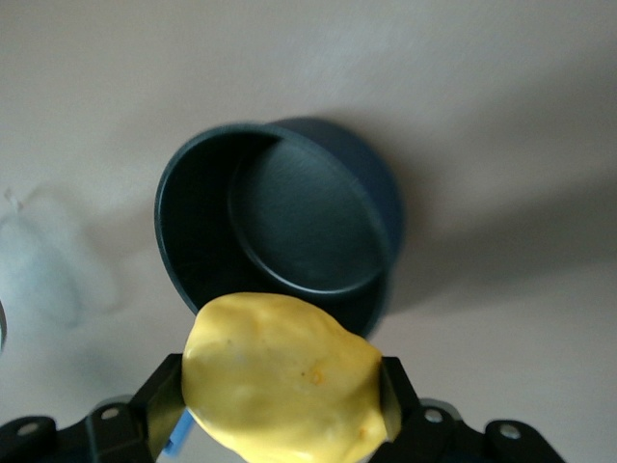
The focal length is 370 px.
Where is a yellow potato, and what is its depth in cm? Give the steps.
Pixel: (281, 385)
Opposite edges: (182, 378), (378, 378)
Apparent size = 378 - 182 = 196 px
True size ≈ 7.4 cm
Depth = focal length · true size / apparent size = 370 · 7.4 / 196 = 14.0 cm
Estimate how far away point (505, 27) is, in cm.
21.4
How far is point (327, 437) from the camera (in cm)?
12.6
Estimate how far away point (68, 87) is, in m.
0.375
